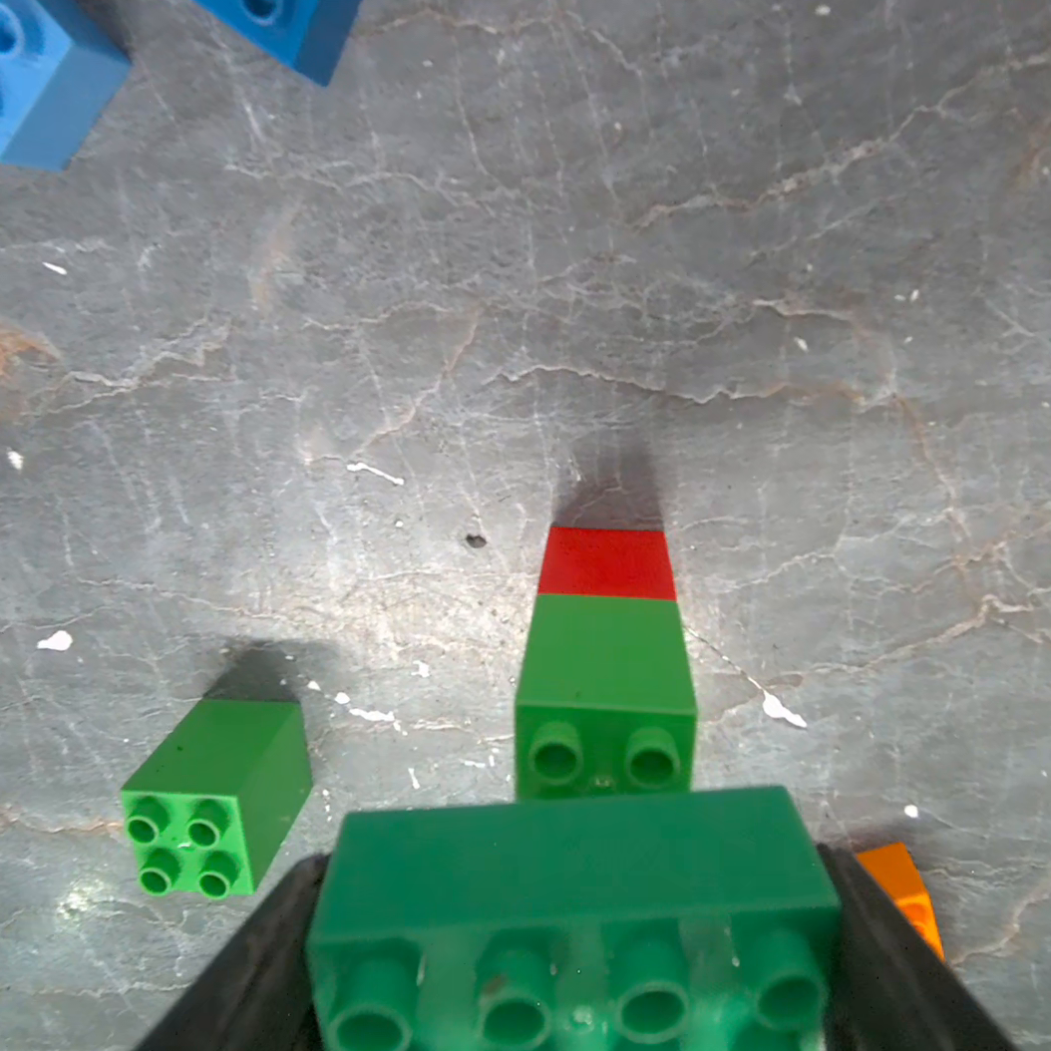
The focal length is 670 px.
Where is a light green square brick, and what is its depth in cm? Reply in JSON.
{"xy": [606, 681], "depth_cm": 12.5}
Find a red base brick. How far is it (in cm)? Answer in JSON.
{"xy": [606, 564], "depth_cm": 16.6}
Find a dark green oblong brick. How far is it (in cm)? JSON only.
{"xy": [571, 867], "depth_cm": 8.3}
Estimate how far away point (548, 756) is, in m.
0.12
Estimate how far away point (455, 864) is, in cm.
8.4
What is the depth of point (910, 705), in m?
0.20
